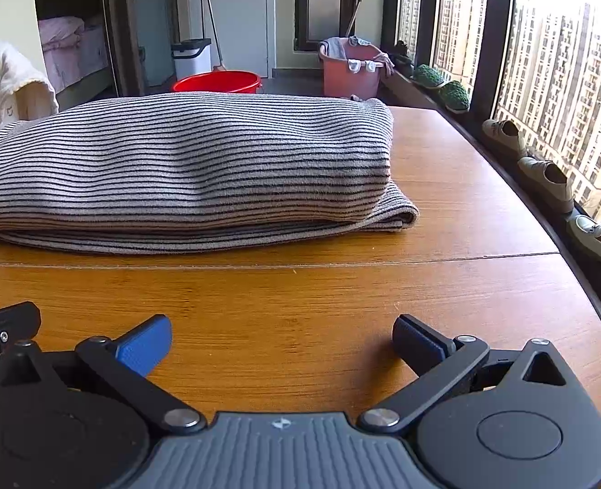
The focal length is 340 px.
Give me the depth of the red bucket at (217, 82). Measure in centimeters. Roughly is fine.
Around 122 cm
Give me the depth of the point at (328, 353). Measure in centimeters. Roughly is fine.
Around 15 cm
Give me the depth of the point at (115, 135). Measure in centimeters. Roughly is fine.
Around 19 cm
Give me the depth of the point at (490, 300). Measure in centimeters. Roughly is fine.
Around 17 cm
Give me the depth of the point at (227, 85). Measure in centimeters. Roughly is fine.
Around 121 cm
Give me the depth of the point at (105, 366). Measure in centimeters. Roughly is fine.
Around 7 cm
